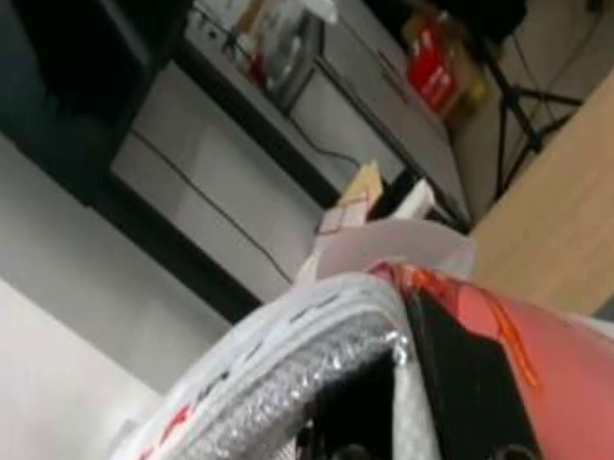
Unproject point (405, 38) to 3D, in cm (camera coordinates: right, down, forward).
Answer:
(44.6, -64.0, 268.9)

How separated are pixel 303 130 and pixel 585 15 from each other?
1.214m

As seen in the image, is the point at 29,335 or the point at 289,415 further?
the point at 29,335

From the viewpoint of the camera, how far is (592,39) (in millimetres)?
2066

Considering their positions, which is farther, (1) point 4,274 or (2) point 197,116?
(2) point 197,116

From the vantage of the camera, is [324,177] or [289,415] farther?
[324,177]

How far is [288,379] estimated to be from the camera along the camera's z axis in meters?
0.118

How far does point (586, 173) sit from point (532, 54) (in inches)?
76.20

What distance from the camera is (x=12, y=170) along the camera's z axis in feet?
3.086

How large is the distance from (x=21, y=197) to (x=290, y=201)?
2.301 ft

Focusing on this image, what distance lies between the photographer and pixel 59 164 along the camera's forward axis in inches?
31.17

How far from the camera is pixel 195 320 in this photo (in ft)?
3.388

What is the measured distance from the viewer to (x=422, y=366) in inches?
4.60

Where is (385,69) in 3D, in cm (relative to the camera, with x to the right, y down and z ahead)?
(31.2, -46.4, 233.8)

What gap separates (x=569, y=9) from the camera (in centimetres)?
231.1

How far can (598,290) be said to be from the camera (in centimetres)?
52.8

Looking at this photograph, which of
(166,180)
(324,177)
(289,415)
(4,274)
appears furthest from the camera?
(324,177)

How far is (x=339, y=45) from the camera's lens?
207.9 centimetres

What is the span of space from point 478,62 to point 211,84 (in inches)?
63.60

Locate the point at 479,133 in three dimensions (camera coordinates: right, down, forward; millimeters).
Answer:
(686, -285, 2329)

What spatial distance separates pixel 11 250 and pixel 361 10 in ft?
6.299

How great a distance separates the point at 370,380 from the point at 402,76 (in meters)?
2.421

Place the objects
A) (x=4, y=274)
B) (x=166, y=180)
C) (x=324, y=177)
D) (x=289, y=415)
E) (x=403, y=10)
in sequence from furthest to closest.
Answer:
(x=403, y=10)
(x=324, y=177)
(x=166, y=180)
(x=4, y=274)
(x=289, y=415)
